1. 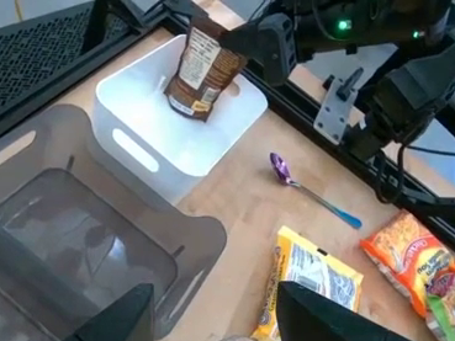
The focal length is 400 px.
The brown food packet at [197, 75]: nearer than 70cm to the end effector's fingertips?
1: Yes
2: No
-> 1: Yes
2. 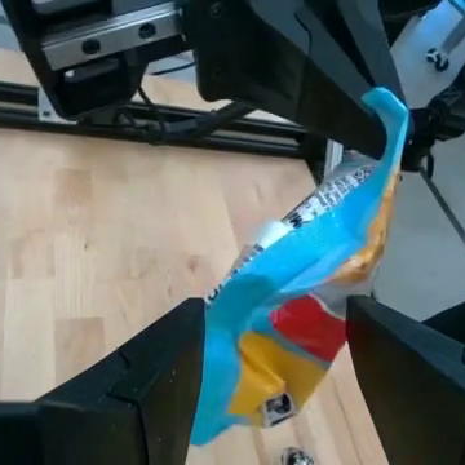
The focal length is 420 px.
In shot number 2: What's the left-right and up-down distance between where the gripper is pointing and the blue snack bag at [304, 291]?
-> Right by 0.7cm / up by 0.7cm
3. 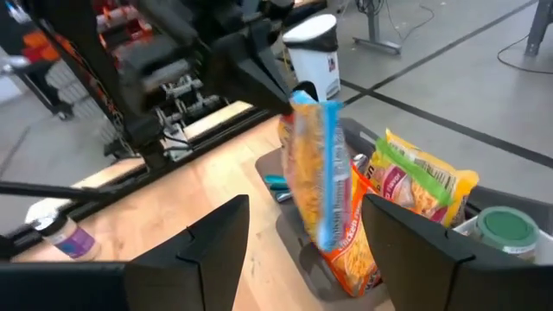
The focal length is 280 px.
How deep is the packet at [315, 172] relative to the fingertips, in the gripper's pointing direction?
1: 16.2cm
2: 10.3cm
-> 2: 10.3cm
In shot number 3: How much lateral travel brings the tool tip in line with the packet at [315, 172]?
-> Right by 1.8cm
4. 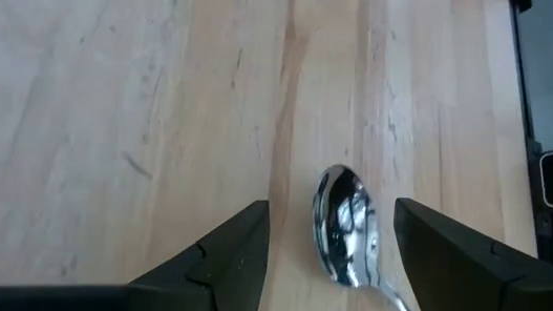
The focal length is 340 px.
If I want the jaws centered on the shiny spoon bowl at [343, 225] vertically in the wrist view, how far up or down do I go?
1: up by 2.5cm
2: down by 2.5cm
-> 2: down by 2.5cm
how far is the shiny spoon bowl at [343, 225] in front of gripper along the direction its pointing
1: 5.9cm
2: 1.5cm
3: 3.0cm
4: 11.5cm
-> 3: 3.0cm
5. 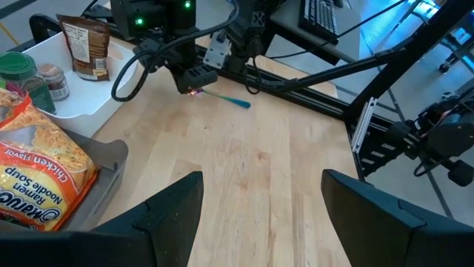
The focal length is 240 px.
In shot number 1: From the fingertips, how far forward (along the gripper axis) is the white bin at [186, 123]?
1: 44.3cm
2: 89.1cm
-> 1: 44.3cm
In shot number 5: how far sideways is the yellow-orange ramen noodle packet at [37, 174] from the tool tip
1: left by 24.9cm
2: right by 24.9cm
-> 1: left by 24.9cm
